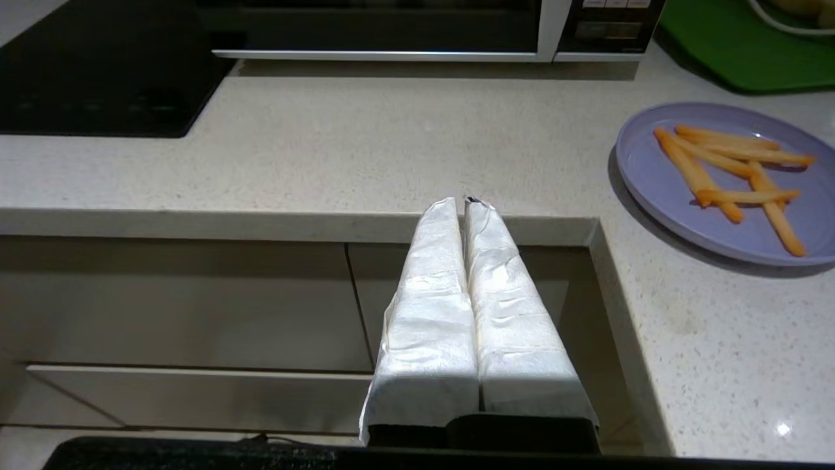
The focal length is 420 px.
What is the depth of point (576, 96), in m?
0.439
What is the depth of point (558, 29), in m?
0.432
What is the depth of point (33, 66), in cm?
54.6
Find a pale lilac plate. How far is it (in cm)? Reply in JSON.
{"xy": [732, 119], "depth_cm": 39.6}
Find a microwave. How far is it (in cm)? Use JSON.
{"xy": [291, 30], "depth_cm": 45.1}
